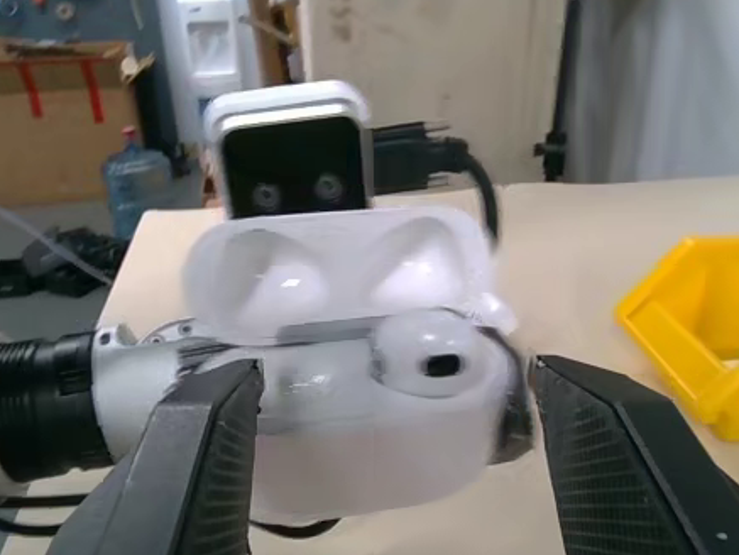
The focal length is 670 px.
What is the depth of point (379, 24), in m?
0.982
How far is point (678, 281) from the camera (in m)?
0.403
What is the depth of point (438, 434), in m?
0.131
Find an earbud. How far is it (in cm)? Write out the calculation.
Pixel: (428, 351)
Edge pixels: (372, 353), (484, 353)
Size in pixels = 484 - 372 = 112 px
True size ≈ 2.3 cm
Distance = focal length * true size / size in pixels = 670 * 2.3 / 112 = 13.8 cm
